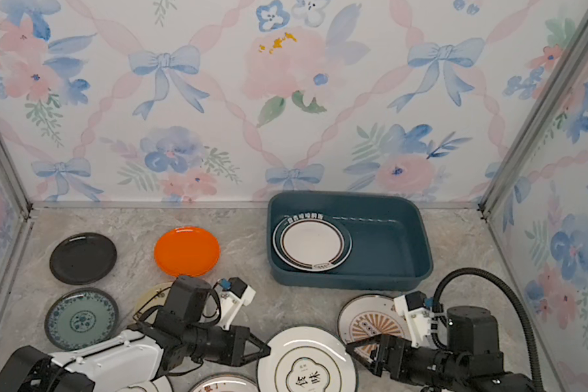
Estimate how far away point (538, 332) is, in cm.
106.5
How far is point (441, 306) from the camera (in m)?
0.769
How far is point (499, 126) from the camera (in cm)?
108.8
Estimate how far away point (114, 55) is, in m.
0.970
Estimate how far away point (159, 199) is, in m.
1.261
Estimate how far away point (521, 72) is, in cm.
99.4
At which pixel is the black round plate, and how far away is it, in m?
(80, 258), 1.122 m
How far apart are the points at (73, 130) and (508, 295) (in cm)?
91.8
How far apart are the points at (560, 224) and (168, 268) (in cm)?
83.7
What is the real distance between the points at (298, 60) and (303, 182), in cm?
32.5
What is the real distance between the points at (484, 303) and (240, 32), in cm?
76.0
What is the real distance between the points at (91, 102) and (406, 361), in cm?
80.9
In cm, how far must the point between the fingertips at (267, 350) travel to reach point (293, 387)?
7.7
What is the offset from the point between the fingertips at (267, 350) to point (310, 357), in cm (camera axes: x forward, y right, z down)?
0.9, 7.7, 1.3
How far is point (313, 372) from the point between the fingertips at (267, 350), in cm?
8.9
